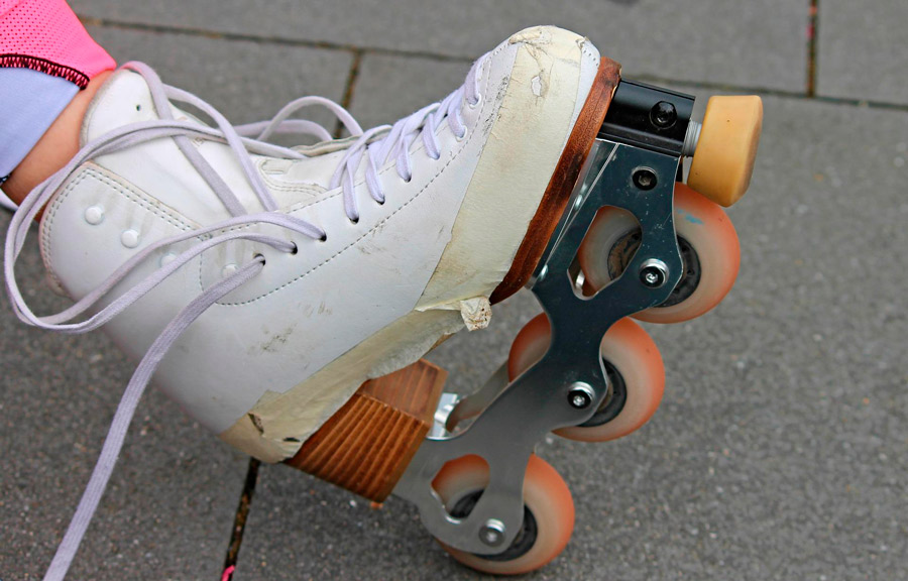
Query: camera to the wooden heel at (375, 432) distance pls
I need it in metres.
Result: 0.720 m
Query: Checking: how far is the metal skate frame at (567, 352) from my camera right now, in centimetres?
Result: 70.1 cm
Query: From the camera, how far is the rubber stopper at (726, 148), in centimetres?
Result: 64.2 cm
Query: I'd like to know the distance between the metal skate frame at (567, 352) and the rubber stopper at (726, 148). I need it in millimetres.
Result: 132 mm
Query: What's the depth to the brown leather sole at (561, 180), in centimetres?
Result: 65.4 cm
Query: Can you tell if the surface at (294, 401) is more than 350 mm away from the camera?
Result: yes
